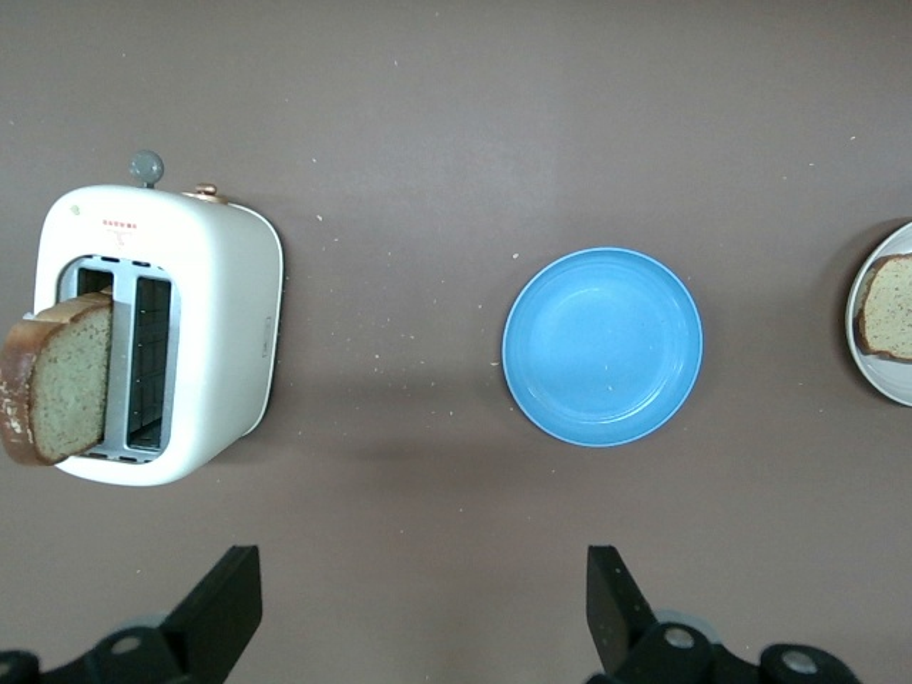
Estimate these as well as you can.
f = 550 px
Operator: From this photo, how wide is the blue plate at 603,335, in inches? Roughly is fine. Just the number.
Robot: 8
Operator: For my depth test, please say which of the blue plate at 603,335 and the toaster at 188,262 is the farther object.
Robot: blue plate
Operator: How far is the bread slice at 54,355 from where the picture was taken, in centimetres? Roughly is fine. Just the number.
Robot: 34
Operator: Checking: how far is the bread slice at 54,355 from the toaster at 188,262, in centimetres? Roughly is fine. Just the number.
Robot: 10
